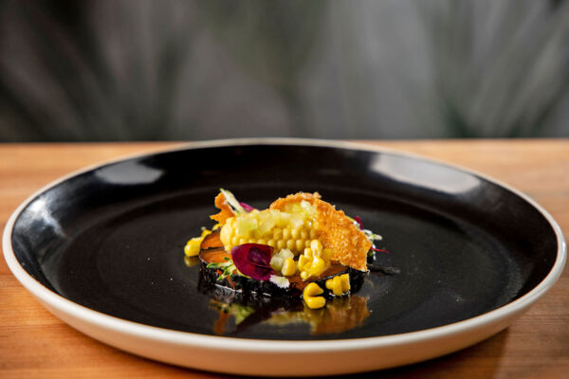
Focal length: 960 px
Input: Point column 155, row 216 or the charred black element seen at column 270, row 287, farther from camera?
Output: point column 155, row 216
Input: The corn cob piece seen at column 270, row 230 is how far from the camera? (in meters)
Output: 0.470 m
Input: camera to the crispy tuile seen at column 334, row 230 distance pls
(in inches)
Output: 18.4 in
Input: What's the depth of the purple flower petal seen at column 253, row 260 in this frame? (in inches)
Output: 18.0 in
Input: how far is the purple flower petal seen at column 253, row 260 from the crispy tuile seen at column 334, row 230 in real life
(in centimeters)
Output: 4.3 cm
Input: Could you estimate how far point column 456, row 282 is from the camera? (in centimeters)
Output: 47.4 cm
